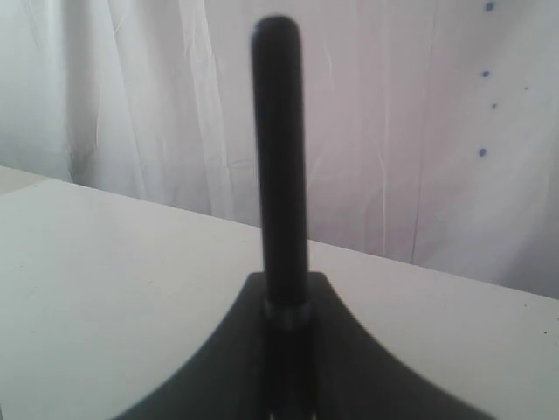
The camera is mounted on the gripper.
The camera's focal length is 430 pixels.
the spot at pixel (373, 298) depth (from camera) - 0.532 m
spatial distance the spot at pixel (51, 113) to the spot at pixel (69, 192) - 0.301 m
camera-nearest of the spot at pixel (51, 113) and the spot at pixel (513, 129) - the spot at pixel (513, 129)
